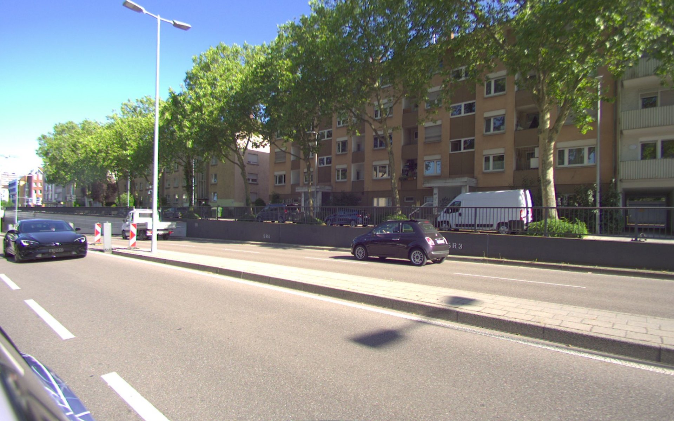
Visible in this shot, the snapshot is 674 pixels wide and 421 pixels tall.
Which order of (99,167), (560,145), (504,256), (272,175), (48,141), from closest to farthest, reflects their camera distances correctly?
1. (504,256)
2. (560,145)
3. (272,175)
4. (99,167)
5. (48,141)

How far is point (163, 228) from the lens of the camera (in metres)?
25.4

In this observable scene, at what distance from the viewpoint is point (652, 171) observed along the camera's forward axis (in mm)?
18808

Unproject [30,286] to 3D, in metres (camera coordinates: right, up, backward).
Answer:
(-6.55, -1.64, -7.62)

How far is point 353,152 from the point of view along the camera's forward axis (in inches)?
1377

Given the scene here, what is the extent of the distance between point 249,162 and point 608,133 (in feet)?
136

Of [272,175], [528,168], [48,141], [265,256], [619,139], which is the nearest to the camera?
[265,256]

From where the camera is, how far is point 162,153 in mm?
39903

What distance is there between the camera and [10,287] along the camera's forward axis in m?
7.55

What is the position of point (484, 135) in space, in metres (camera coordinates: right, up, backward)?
(11.41, 5.32, -26.08)

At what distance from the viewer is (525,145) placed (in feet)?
79.7

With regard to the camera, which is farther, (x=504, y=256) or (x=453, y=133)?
(x=453, y=133)

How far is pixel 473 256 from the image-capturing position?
10651 millimetres

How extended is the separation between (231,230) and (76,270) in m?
14.6

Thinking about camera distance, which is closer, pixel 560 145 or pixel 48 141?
pixel 560 145

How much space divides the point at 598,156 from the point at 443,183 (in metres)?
9.38

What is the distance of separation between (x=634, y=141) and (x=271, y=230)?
21967 mm

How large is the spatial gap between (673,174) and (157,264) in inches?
971

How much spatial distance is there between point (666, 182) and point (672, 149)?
6.64 metres

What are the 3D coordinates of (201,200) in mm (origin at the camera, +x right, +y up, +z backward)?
(-19739, 1298, -53102)

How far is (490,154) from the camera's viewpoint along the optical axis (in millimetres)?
25854

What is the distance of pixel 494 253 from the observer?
1289 cm

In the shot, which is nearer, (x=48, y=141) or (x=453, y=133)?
(x=453, y=133)
